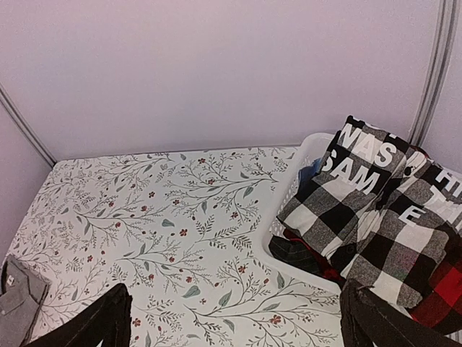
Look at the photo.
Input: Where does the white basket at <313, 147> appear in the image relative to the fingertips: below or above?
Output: Above
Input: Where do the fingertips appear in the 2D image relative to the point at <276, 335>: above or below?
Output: Above
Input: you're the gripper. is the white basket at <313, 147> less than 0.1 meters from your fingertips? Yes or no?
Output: No
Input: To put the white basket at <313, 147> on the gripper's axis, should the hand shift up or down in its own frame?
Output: Down
